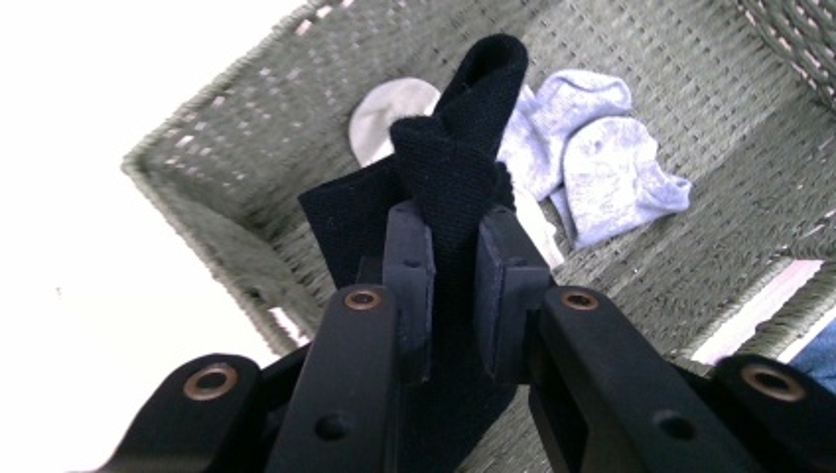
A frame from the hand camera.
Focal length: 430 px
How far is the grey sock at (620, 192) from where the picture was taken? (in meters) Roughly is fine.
0.28 meters
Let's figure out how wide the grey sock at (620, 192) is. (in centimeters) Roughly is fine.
7 centimeters
